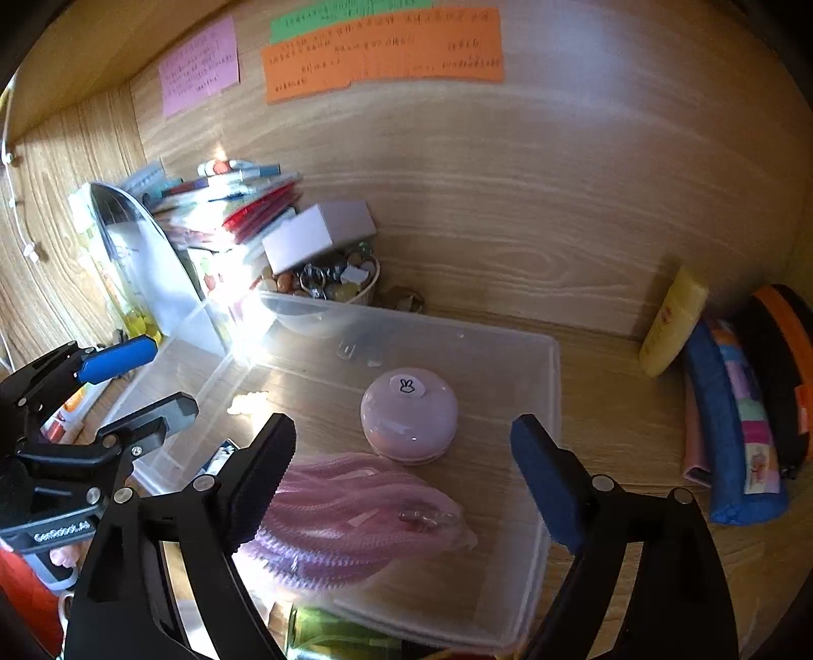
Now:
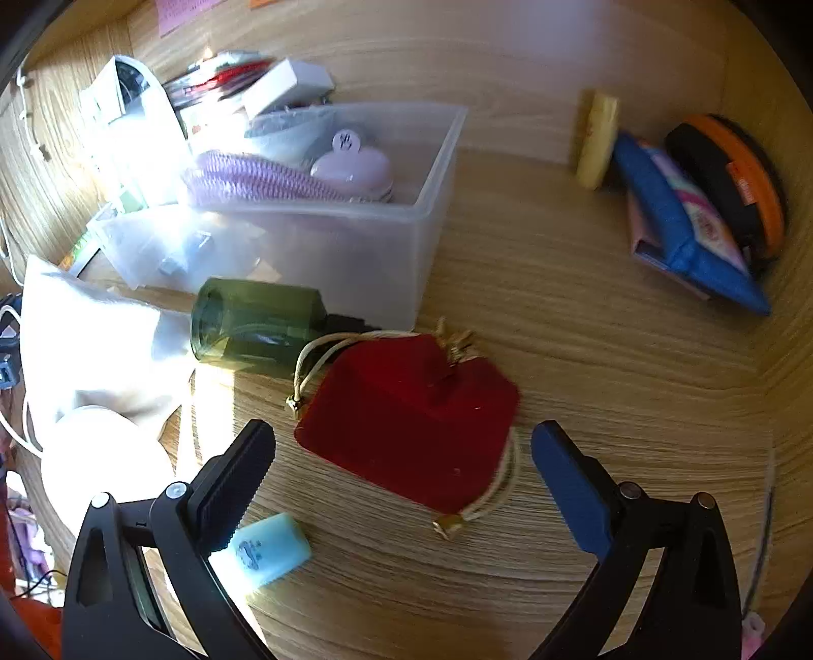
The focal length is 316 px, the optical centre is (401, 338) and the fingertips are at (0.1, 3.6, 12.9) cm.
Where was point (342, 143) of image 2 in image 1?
[402, 386]
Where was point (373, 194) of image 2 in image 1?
[437, 452]
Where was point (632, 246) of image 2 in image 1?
[685, 468]
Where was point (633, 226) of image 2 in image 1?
[689, 438]
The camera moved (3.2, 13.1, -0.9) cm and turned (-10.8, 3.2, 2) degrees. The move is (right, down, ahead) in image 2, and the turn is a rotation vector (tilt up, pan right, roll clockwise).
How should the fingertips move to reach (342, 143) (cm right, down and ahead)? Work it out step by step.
Same point in image 1: (402, 386)
Lens distortion: too large to triangulate
Depth by eye ≈ 18.8 cm
Right of the camera ≈ -4.2 cm
Down from the camera ≈ -13.7 cm
From the fingertips = (right, down, depth) - fingertips = (-4.2, -13.7, 18.8) - (0.1, 3.6, 12.9) = (-4.3, -17.3, 5.9) cm
Would closing now pinch that exact spot? no
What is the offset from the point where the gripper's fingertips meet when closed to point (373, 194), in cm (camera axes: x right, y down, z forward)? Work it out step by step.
Same point in image 1: (437, 452)
Lens distortion: too large to triangulate
Depth by eye ≈ 20.1 cm
Right of the camera ≈ -2.0 cm
Down from the camera ≈ -10.0 cm
From the fingertips = (right, down, depth) - fingertips = (-2.0, -10.0, 20.1) - (0.1, 3.6, 12.9) = (-2.1, -13.6, 7.2) cm
Would closing now pinch that exact spot? no
